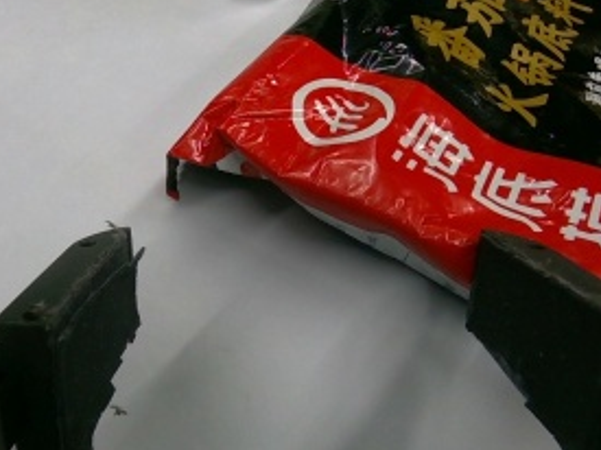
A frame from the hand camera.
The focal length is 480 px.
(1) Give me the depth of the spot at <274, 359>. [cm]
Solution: About 11.8cm
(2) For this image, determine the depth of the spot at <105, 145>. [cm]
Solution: About 15.4cm
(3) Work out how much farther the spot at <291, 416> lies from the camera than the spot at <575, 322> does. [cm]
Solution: About 4.1cm
